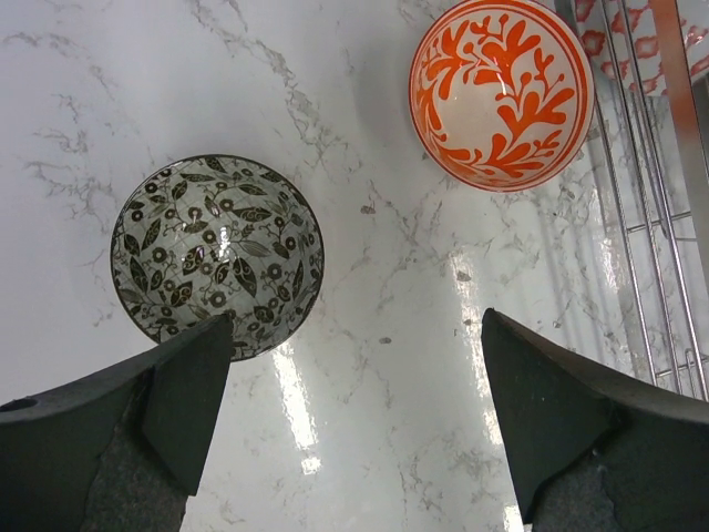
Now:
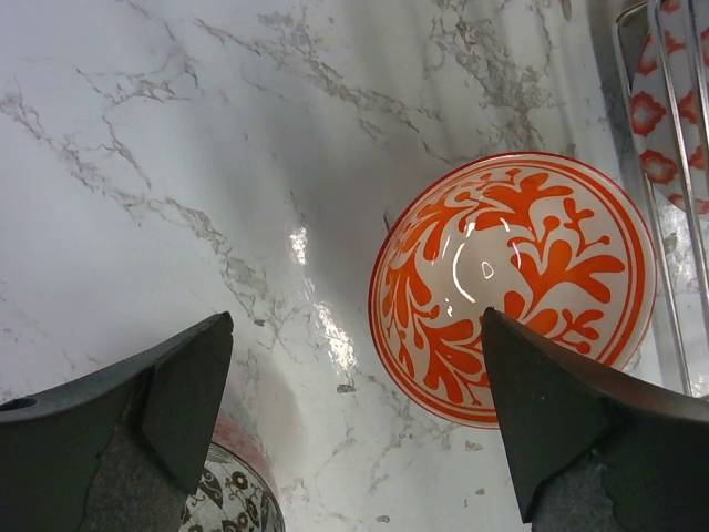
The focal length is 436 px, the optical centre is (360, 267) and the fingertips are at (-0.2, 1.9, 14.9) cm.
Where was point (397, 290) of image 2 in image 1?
[420, 109]
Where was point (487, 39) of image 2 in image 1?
out of view
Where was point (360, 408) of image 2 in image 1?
[377, 229]
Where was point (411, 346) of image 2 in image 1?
[429, 151]
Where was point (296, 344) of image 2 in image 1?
[334, 166]
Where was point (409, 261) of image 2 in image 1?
[429, 90]
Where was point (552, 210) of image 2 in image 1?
[526, 65]
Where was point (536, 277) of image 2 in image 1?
[515, 123]
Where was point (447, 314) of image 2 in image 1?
[451, 141]
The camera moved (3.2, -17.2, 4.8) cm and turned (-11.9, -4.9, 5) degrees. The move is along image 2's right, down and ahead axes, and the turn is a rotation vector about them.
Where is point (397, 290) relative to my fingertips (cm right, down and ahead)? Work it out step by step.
Same point in image 1: (420, 109)
Lens distortion: small
Corrected for the turn = (420, 109) rotated by (11.9, 4.9, -5) degrees = (447, -14)
Parallax in y = -14 - 290 = -304 px
Pixels from centre = -14 - 267 = -281 px
Depth = (focal length * move down - pixels from centre * move ahead) / parallax = (436 * (-17.2) - (-281) * 4.8) / (-304) = (-7499.2 - (-1348.8)) / (-304) = -6150.4 / (-304) = 20.2 cm
Right of the camera = (x - centre x) * depth / focal length = (397 - 360) * 20.2 / 436 = 1.7 cm
Down from the camera = (y - centre y) * depth / focal length = (290 - 267) * 20.2 / 436 = 1.1 cm
Offset = (right, down, depth) - fingertips = (1.7, 1.1, 20.2) - (-0.2, 1.9, 14.9) = (1.9, -0.8, 5.3) cm
Between the fingers? no
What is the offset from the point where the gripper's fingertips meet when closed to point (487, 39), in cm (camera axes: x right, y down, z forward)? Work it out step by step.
Same point in image 1: out of view, so can't triangulate
Estimated depth ≈ 19.9 cm
Right of the camera = (x - centre x) * depth / focal length = (487 - 360) * 19.9 / 436 = 5.8 cm
Down from the camera = (y - centre y) * depth / focal length = (39 - 267) * 19.9 / 436 = -10.4 cm
Offset = (right, down, depth) - fingertips = (5.8, -10.4, 19.9) - (-0.2, 1.9, 14.9) = (6.0, -12.3, 5.0) cm
Between the fingers? no
